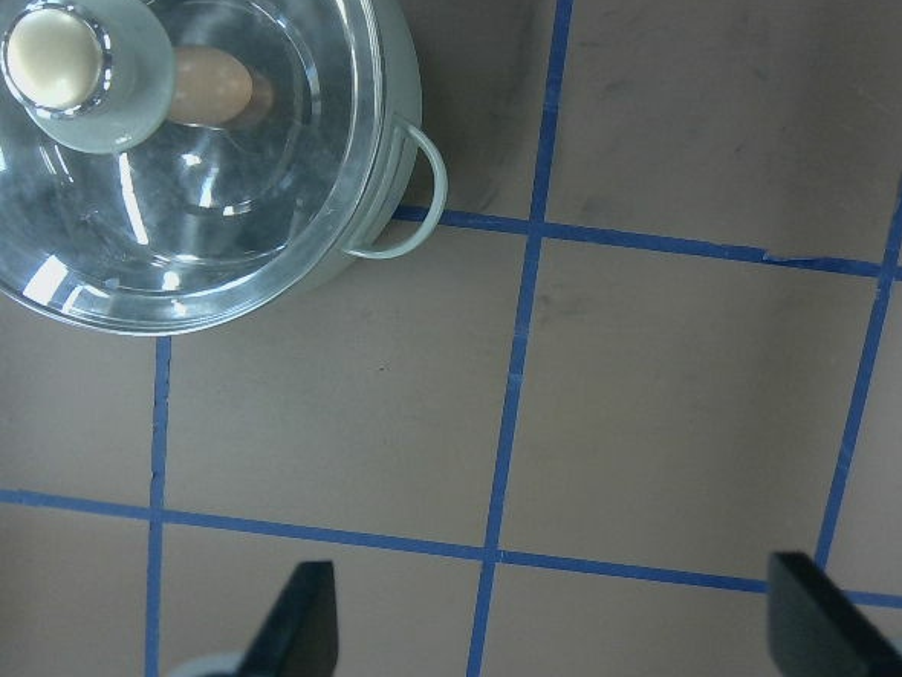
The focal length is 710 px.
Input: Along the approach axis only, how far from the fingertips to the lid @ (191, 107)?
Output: 22.1 centimeters forward.
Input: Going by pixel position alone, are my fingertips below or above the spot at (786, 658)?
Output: Above.
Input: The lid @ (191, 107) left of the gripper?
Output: yes
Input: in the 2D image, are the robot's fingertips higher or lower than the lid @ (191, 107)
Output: Lower.
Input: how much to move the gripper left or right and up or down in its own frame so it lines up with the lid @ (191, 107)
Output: 16.9 centimeters left, 14.4 centimeters up.
